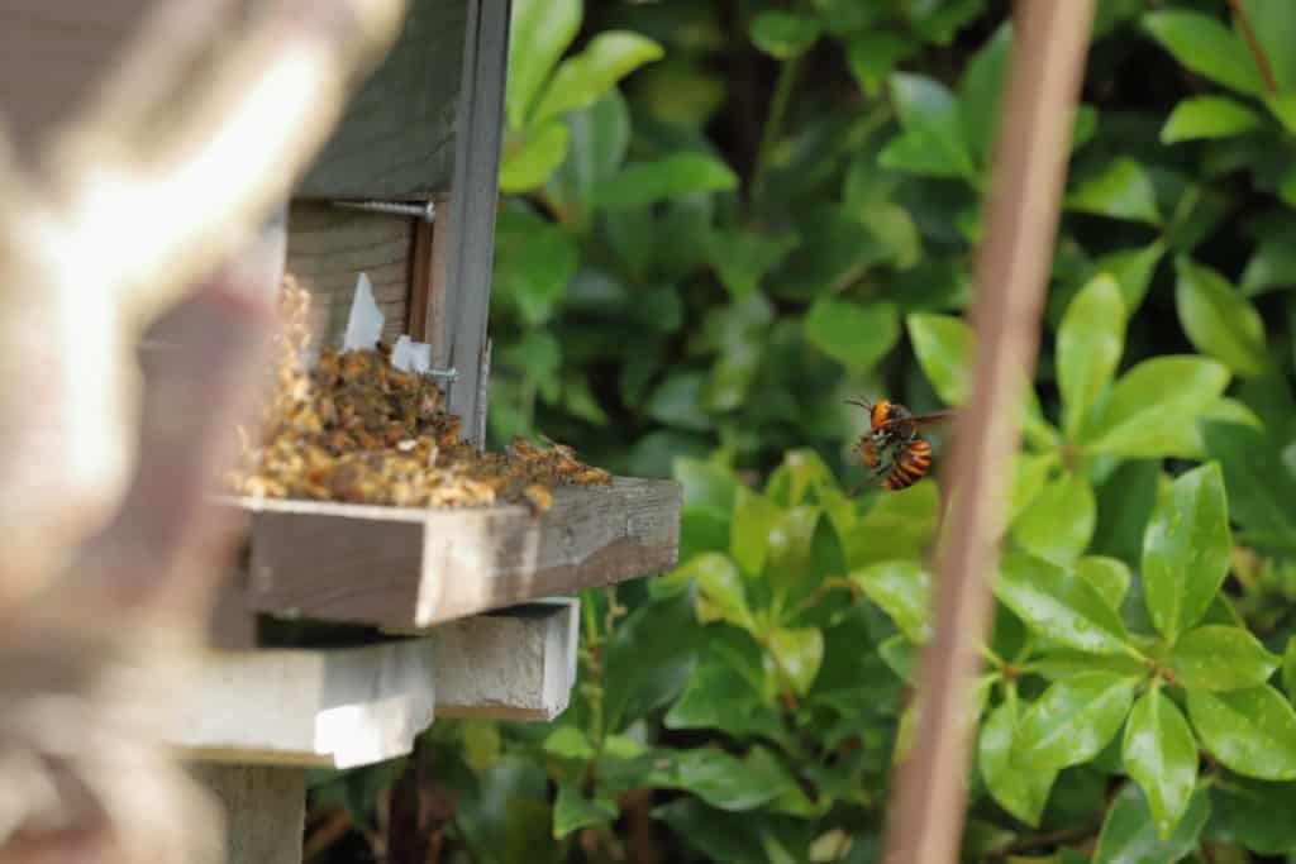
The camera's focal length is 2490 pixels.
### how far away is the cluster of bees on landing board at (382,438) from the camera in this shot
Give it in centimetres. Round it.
Roughly 112 cm from the viewpoint.

